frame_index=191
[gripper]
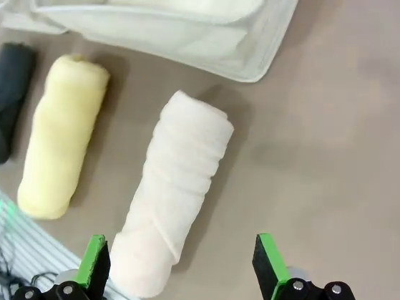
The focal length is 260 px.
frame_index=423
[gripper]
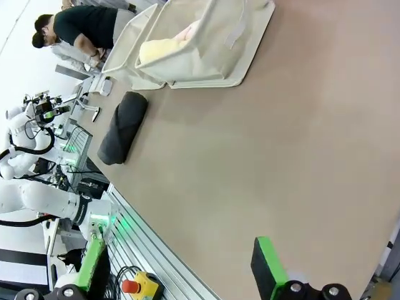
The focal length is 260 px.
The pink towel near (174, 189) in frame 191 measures 6.6 cm across.
